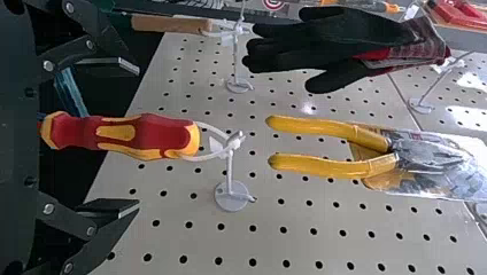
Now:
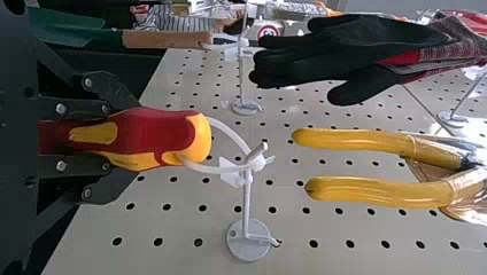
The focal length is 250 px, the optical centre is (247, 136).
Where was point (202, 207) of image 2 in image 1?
[198, 170]
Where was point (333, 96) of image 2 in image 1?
[310, 85]
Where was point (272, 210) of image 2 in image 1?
[252, 175]
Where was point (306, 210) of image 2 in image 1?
[279, 176]
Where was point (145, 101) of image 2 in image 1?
[151, 75]
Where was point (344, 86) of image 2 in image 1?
[321, 76]
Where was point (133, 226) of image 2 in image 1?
[144, 181]
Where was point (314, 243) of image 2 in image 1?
[281, 201]
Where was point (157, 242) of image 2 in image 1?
[163, 193]
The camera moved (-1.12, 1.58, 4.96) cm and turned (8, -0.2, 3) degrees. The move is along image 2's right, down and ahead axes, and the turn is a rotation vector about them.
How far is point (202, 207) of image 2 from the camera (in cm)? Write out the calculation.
In image 1: (198, 170)
Lens distortion: small
Corrected for the turn = (198, 170) rotated by (-8, 0.2, -3) degrees = (200, 209)
Parallax in x = 200 - 202 = -2 px, too small to triangulate
Depth by eye ~ 21.0 cm
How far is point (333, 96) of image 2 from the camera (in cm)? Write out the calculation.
In image 1: (310, 85)
Lens distortion: small
Corrected for the turn = (310, 85) rotated by (-8, 0.2, -3) degrees = (308, 117)
Parallax in x = 308 - 333 = -25 px
Pixels from centre = 308 - 247 = 61 px
Depth = (focal length * move right - pixels from centre * move ahead) / parallax = (250 * (-1.12) - 61 * 4.96) / (-25) = (-280 - 302.56) / (-25) = -582.56 / (-25) = 23.3 cm
